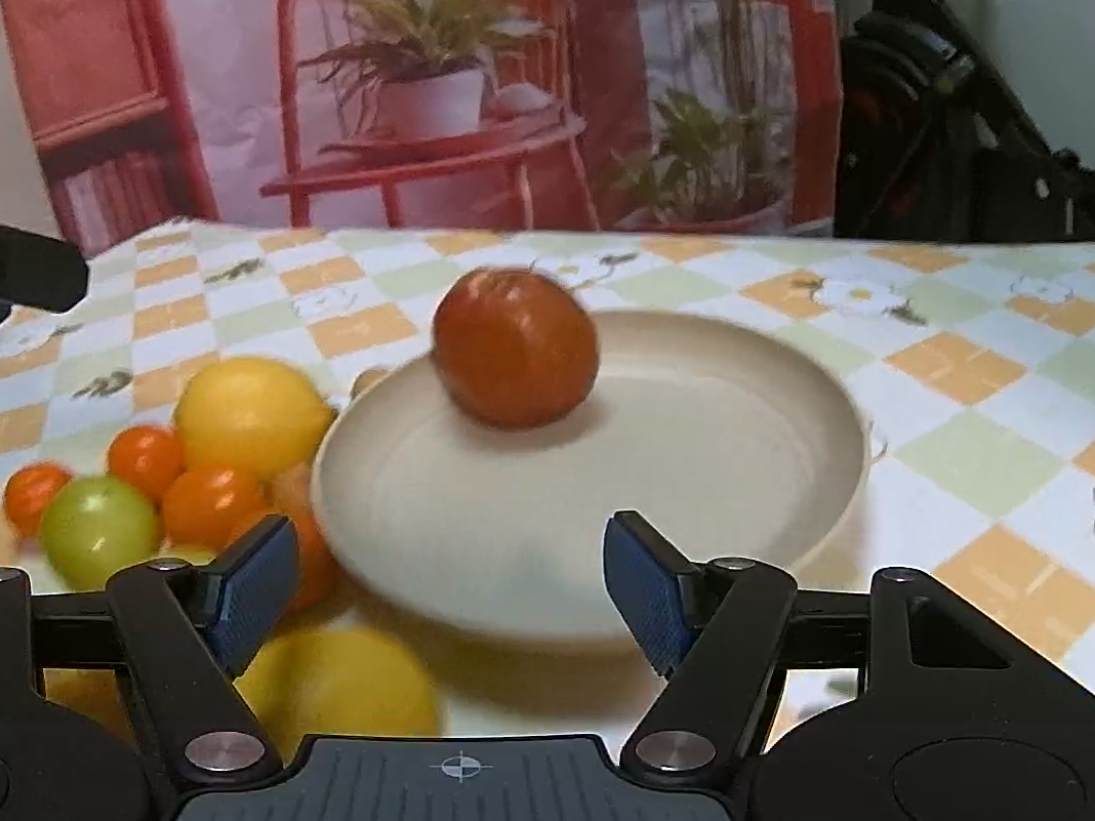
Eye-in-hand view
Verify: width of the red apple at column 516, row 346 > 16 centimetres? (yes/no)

no

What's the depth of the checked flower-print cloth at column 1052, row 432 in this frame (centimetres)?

24.0 centimetres

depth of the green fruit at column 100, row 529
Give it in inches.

9.2 inches

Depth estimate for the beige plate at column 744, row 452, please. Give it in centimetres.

26.7 centimetres

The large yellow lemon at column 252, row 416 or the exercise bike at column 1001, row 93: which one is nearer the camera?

the large yellow lemon

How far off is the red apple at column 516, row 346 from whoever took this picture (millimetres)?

287 millimetres

